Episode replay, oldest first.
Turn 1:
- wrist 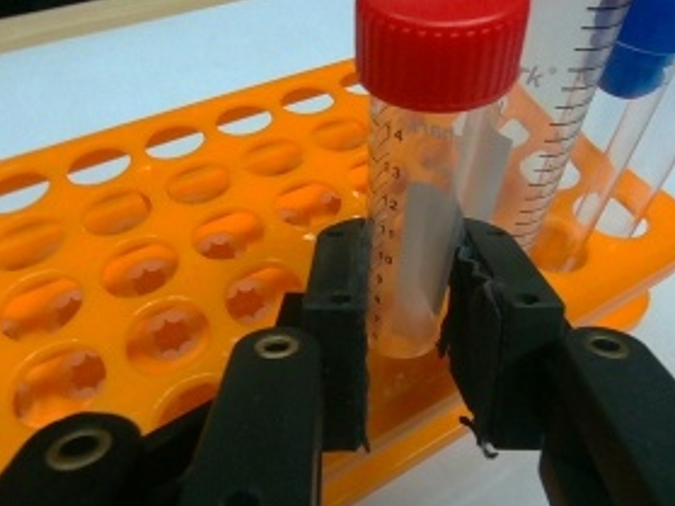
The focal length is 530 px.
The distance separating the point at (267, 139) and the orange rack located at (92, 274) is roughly 2.5 in.
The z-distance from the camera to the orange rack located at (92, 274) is 5.0 in.
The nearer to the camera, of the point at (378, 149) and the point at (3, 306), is the point at (378, 149).
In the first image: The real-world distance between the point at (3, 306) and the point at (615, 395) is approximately 5.0 in.
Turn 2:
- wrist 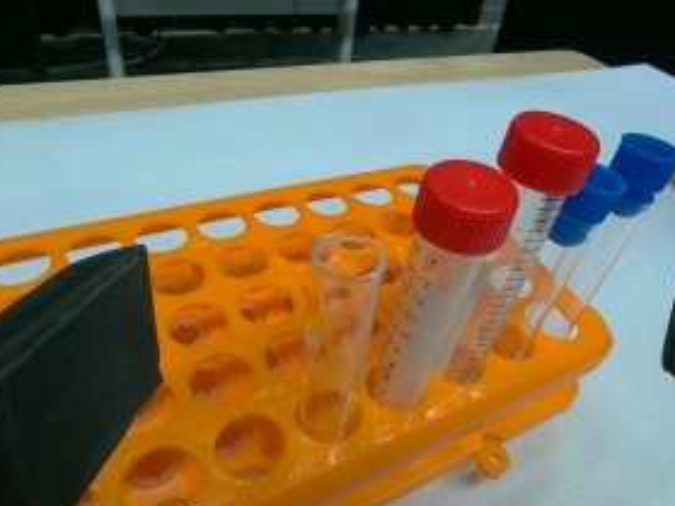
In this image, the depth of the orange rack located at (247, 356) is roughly 6.2 in.
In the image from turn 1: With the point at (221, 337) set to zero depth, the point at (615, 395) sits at -2.2 in.
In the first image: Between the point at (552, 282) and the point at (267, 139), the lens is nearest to the point at (552, 282).
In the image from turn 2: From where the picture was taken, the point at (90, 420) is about 2.8 in away.
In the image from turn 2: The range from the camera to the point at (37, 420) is 2.4 in.
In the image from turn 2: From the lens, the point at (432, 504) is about 7.0 in away.
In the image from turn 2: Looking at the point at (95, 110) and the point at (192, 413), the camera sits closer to the point at (192, 413).
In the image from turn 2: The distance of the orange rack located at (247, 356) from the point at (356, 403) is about 1.5 in.
